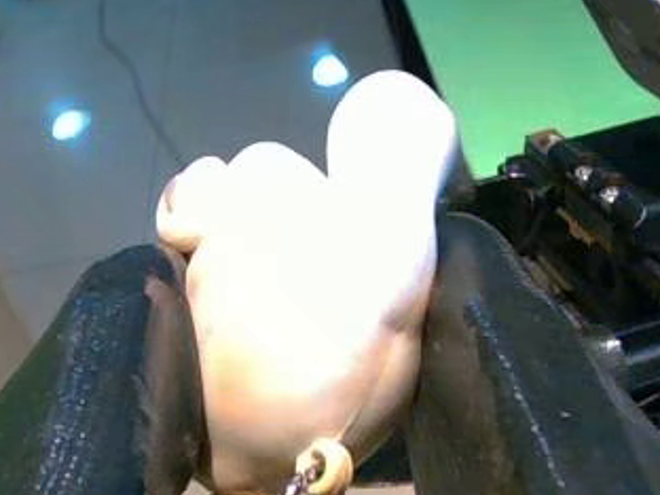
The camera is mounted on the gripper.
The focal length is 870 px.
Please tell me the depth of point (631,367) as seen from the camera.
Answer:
14.6 cm.
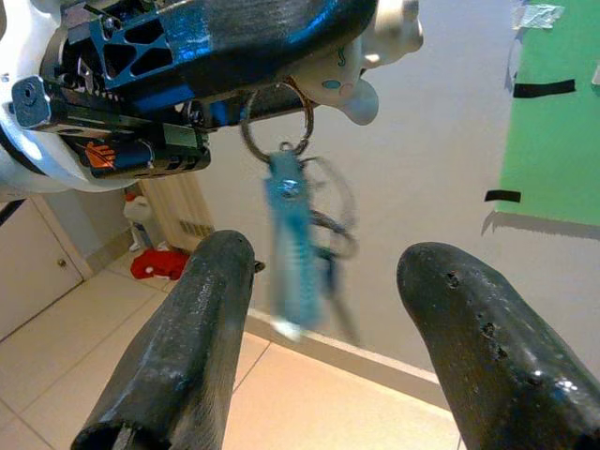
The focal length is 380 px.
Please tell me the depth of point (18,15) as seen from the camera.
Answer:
11.9 cm.
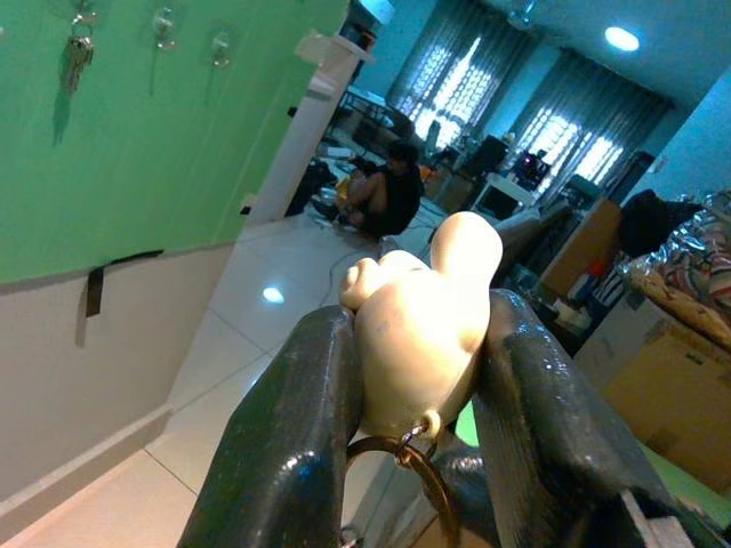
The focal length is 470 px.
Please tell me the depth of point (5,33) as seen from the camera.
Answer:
35.5 cm.
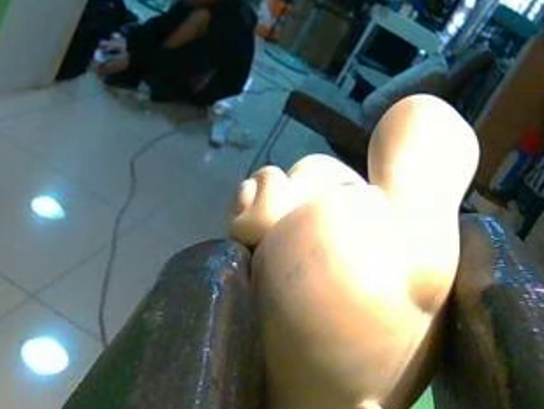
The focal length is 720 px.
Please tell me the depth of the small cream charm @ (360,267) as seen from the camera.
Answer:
8.1 cm.
